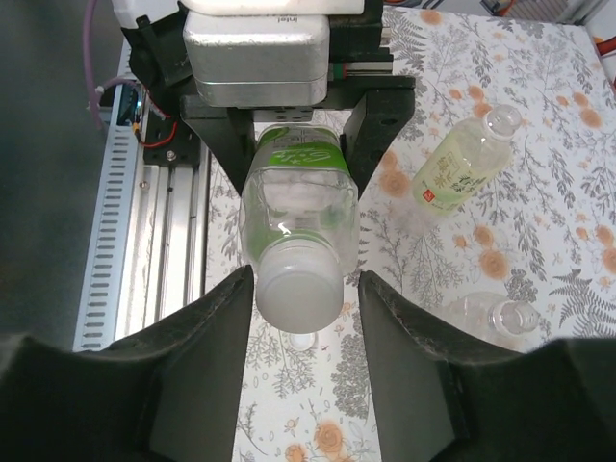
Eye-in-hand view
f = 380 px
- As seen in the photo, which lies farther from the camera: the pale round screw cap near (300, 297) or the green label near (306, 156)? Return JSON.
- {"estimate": "green label"}
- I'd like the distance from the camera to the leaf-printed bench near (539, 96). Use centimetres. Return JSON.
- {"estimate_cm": 65.1}
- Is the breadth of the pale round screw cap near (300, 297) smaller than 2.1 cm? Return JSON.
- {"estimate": false}
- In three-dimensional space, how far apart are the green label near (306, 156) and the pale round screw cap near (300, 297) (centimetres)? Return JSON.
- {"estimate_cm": 8.2}
